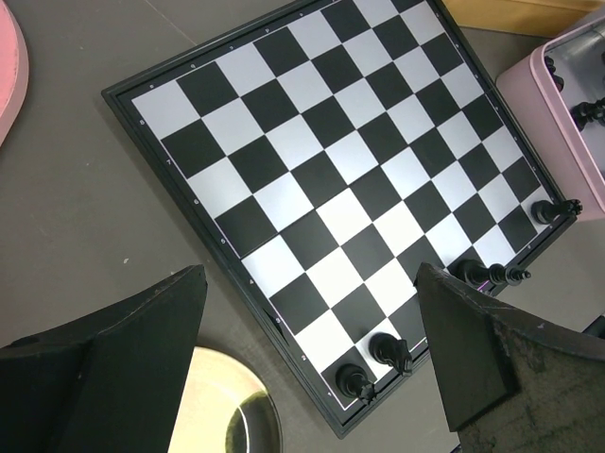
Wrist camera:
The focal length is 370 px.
**Question:** What's the forward offset of the black chessman near (389, 351) from the fingertips along the tool axis? Reply in plain English.
**Answer:** Estimated 27 mm.

**Question:** Is it a move to the right to line the TCP up with the black chessman near (389, 351)? Reply YES or NO.
**Answer:** YES

**Question:** Distance between end-effector fingertips and the board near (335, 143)? Reply in plain English.
**Answer:** Approximately 185 mm.

